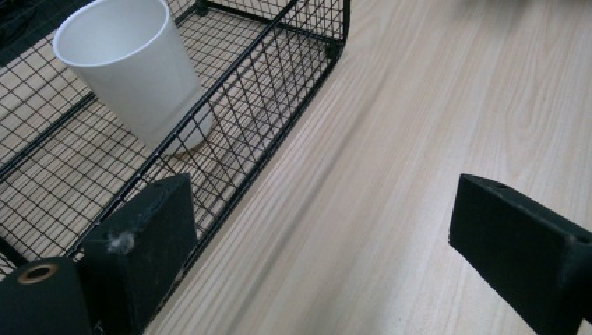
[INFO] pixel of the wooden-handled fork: Not in the image
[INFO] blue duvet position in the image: Can't see any blue duvet
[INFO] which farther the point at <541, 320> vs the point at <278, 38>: The point at <278, 38>
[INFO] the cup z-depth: 0.17 m
